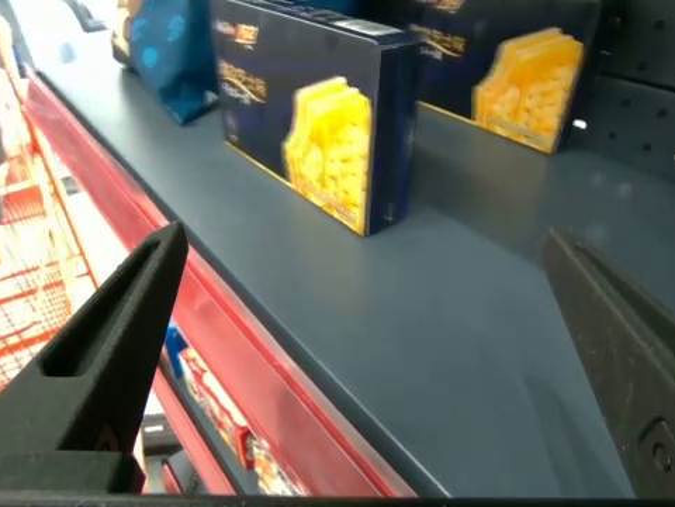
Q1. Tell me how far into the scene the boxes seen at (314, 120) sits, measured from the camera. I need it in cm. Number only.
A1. 29.1

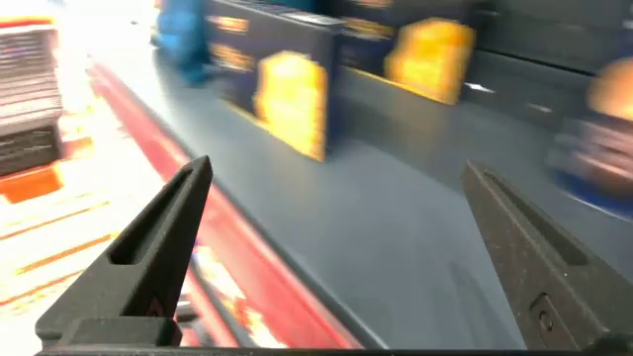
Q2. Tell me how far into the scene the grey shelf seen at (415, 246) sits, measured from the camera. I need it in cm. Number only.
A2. 23.2

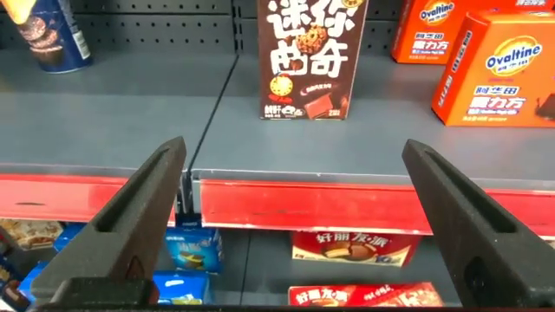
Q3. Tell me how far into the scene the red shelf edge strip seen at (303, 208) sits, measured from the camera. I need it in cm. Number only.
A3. 23.8

